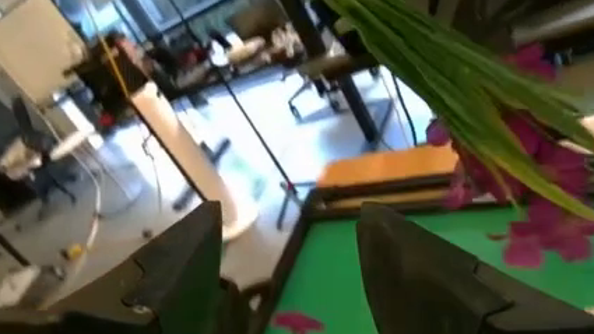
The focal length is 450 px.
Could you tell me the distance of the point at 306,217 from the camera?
82.6 centimetres

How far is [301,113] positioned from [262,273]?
1.46 metres

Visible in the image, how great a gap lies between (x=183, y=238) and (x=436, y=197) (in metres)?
0.68

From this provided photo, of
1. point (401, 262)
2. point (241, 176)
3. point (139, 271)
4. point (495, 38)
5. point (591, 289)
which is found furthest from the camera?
point (241, 176)

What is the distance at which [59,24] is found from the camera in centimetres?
343.9

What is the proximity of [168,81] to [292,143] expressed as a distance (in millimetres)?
1006

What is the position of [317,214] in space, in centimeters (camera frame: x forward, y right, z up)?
(82.0, 3.5, -8.4)

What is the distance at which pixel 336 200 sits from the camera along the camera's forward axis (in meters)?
0.83

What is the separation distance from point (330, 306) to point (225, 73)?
5.477 ft

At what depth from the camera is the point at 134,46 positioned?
2267 millimetres

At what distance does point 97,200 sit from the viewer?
3.75 metres

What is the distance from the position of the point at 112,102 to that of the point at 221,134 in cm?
134.6

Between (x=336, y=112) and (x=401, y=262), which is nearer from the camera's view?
(x=401, y=262)

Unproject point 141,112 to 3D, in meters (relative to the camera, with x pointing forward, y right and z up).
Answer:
(2.125, -0.755, 0.264)

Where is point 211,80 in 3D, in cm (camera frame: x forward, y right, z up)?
(216.5, -41.9, 42.3)

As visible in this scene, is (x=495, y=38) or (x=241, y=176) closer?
(x=495, y=38)

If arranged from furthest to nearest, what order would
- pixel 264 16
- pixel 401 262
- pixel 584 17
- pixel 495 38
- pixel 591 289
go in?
pixel 264 16
pixel 584 17
pixel 591 289
pixel 495 38
pixel 401 262

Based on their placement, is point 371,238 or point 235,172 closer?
point 371,238

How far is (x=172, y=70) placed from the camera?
2513 mm

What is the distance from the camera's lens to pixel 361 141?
8.805 ft

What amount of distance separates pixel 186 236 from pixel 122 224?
342.0 centimetres

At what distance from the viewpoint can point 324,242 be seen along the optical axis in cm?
77.5

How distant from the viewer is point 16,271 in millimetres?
3053
